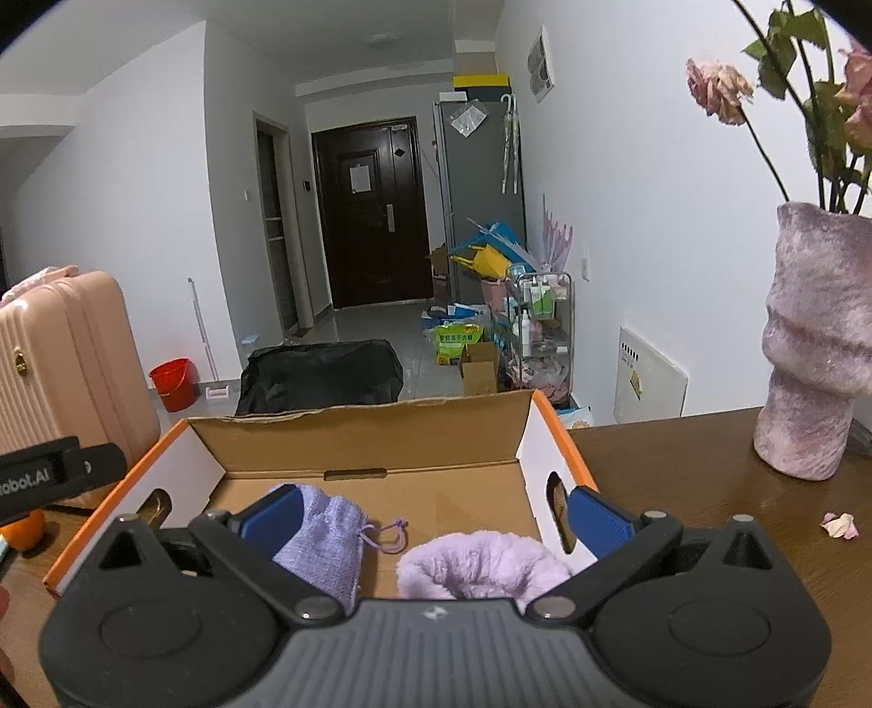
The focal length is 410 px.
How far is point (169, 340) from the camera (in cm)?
243.8
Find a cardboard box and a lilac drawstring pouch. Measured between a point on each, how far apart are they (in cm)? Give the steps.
Cardboard box: at (479, 360), depth ~ 206.7 cm
Lilac drawstring pouch: at (325, 554), depth ~ 23.1 cm
Difference in the image plane ~ 39.1 cm
Depth difference = 206.7 - 23.1 = 183.6 cm
Total distance = sqrt(difference in the image plane**2 + depth difference**2) = sqrt(39.1**2 + 183.6**2) = 187.7 cm
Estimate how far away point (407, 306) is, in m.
4.361
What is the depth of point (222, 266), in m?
2.290
